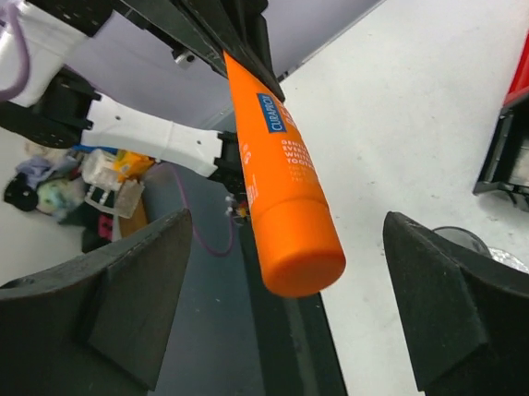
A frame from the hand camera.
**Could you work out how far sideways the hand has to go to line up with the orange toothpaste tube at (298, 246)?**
right: 0.4 centimeters

